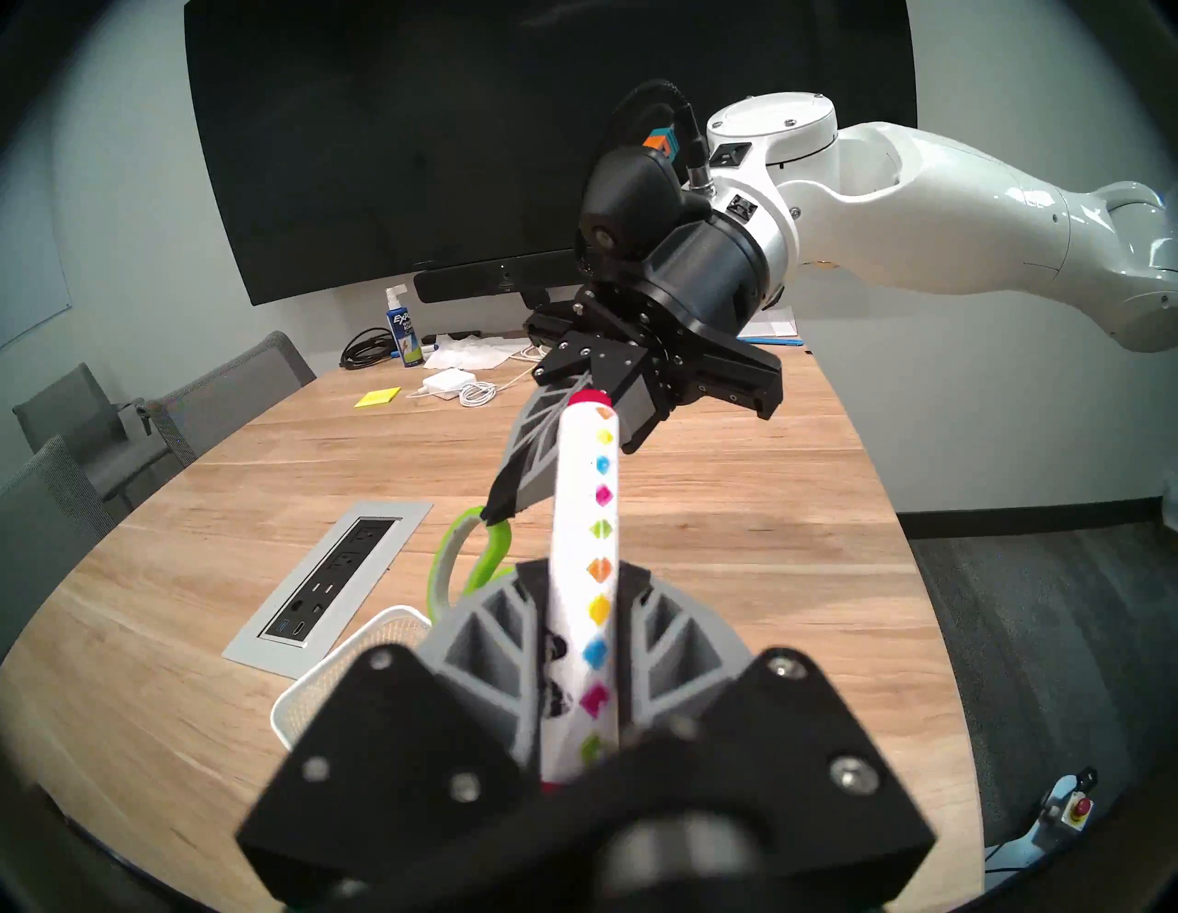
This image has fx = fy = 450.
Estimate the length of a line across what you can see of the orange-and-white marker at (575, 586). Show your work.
Real span ≈ 1.6 cm
Opposite edges: (549, 586), (616, 587)
Apparent span = √((616 − 549)² + (587 − 586)²) = 67 px
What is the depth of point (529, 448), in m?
0.19
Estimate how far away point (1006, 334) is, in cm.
94.9
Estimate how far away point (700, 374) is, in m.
0.19
